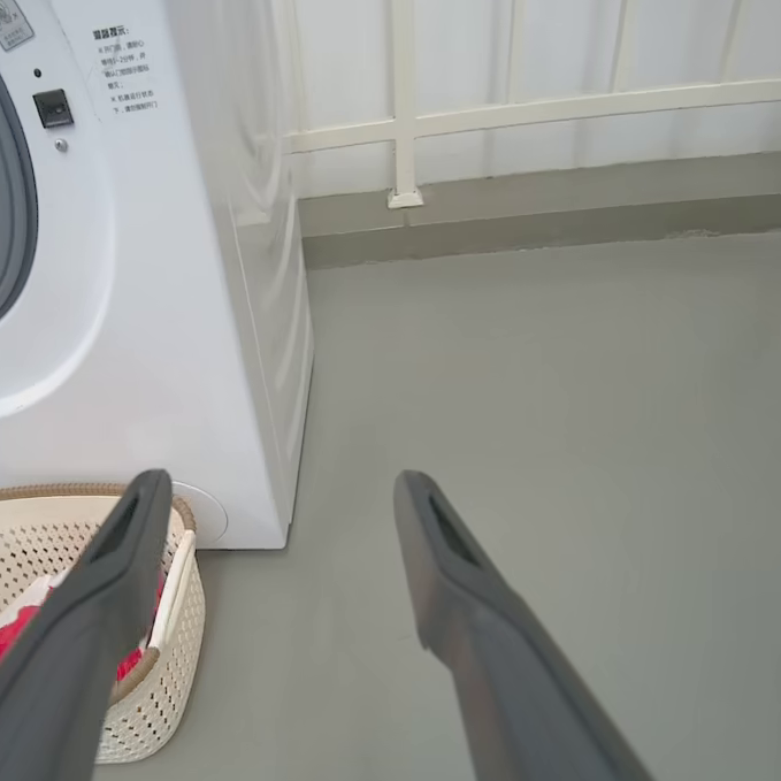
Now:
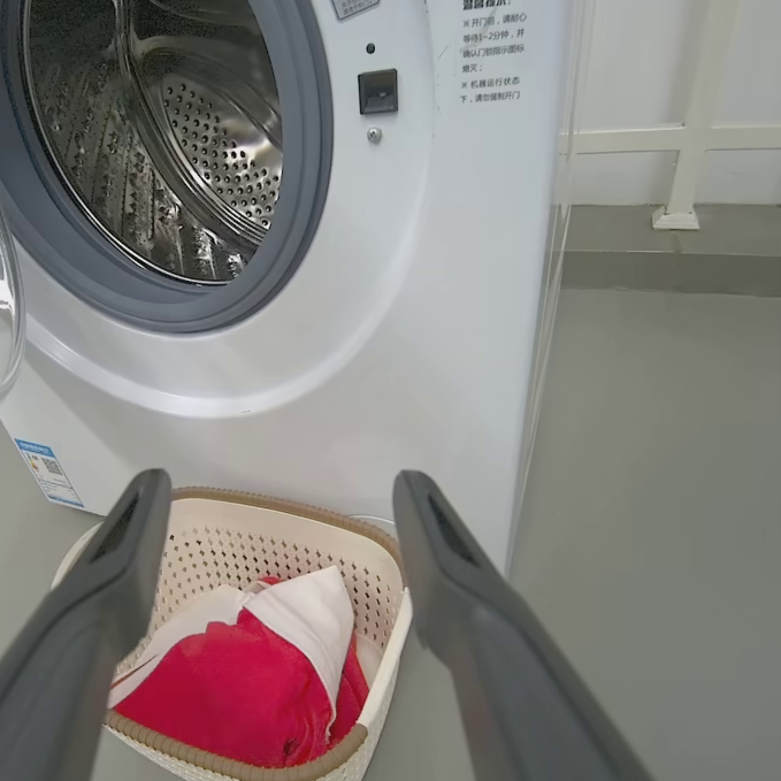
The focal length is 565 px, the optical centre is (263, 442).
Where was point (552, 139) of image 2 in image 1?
[192, 138]
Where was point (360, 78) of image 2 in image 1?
[36, 98]
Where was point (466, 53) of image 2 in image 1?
[107, 74]
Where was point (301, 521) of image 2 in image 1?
[96, 501]
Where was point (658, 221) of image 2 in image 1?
[391, 202]
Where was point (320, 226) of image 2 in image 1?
[38, 227]
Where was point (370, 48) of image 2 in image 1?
[37, 73]
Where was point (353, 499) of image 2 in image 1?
[137, 470]
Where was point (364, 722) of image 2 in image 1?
[154, 645]
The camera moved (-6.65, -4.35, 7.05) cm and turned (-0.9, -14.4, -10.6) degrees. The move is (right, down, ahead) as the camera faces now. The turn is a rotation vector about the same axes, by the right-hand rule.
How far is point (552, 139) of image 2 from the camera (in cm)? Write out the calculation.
Match in image 1: (192, 138)
Lens distortion: small
Without the rotation = (192, 138) rotated by (0.9, 14.4, 10.6) degrees = (393, 128)
Shift in x = 393 - 552 = -159 px
Pixels from centre = 393 - 263 = 130 px
Depth = (focal length × move right - pixels from centre × move ahead) / shift = (565 × (-6.65) - 130 × 7.05) / (-159) = (-3757.25 - 916.5) / (-159) = -4673.75 / (-159) = 29.4 cm
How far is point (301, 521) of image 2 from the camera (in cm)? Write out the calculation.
Match in image 1: (96, 501)
Lens distortion: small
Without the rotation = (96, 501) rotated by (0.9, 14.4, 10.6) degrees = (235, 472)
Shift in x = 235 - 301 = -66 px
Pixels from centre = 235 - 263 = -28 px
Depth = (focal length × move right - pixels from centre × move ahead) / shift = (565 × (-6.65) - (-28) × 7.05) / (-66) = (-3757.25 - (-197.4)) / (-66) = -3559.85 / (-66) = 53.9 cm
